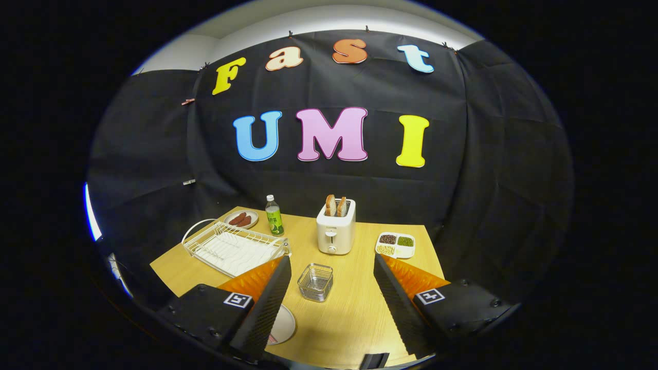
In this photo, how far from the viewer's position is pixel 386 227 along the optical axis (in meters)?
0.728

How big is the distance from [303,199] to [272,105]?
24.20 inches

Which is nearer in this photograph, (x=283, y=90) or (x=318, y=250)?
(x=318, y=250)

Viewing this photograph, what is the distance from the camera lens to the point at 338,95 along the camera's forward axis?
67.9 cm

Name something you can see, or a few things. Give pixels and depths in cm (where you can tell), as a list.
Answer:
- pale plate (281, 325)
- wooden table (354, 309): 32.9 cm
- small wire basket (314, 281)
- green bottle (273, 216): 64.6 cm
- white wire dish rack (234, 247)
- white toaster (335, 229): 52.8 cm

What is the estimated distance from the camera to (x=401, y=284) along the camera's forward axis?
0.290 feet

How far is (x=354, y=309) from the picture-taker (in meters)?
0.329

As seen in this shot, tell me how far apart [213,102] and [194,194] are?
2.492ft

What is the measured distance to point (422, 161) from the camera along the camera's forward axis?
0.752m

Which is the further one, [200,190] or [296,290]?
[200,190]

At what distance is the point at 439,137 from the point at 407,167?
258 millimetres

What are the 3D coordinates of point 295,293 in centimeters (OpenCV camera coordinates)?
(-10.6, 33.0, 38.6)

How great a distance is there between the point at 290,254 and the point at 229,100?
3.343 ft

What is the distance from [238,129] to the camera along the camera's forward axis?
79.2cm

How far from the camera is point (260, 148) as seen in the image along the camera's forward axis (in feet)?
2.718

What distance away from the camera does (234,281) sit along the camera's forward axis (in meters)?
0.085

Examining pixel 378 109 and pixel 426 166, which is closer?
pixel 378 109

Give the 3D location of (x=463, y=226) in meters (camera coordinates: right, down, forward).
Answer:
(0.736, 0.228, 0.723)
